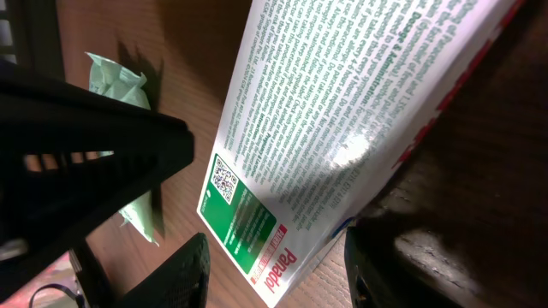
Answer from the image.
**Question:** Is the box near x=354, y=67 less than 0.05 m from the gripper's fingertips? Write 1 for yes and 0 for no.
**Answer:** 0

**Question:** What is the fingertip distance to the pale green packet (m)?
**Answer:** 0.156 m

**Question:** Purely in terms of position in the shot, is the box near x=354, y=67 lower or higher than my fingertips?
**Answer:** higher

